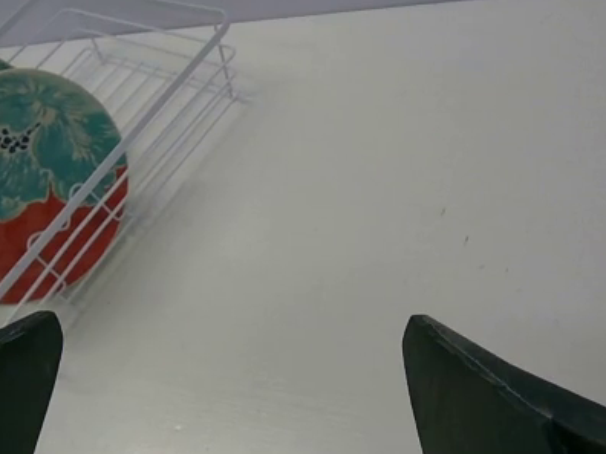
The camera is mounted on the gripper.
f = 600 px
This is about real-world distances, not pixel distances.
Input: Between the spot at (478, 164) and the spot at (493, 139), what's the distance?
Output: That's roughly 0.032 meters.
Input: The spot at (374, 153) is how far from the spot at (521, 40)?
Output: The distance is about 0.201 meters.
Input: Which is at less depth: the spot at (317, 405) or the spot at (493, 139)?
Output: The spot at (317, 405), by the look of it.
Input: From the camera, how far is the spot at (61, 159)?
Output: 0.549 meters, roughly.
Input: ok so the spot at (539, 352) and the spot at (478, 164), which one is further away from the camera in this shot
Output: the spot at (478, 164)
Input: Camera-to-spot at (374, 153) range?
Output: The camera is 0.612 meters from the spot at (374, 153).
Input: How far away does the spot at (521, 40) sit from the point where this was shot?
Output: Roughly 0.650 meters from the viewpoint.
